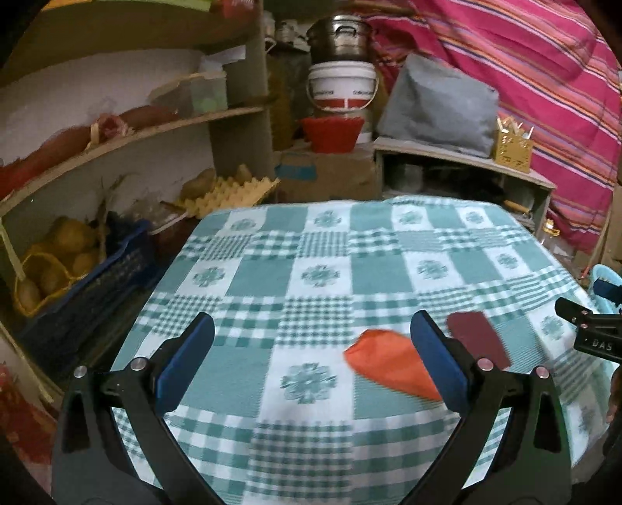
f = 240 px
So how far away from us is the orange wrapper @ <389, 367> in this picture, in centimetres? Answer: 19 centimetres
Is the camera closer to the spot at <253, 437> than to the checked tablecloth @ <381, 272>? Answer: Yes
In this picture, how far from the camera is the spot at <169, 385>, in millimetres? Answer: 61 millimetres
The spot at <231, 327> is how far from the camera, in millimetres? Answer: 245 millimetres
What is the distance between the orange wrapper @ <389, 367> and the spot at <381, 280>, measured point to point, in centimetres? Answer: 13 centimetres
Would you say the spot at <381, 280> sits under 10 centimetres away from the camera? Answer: No
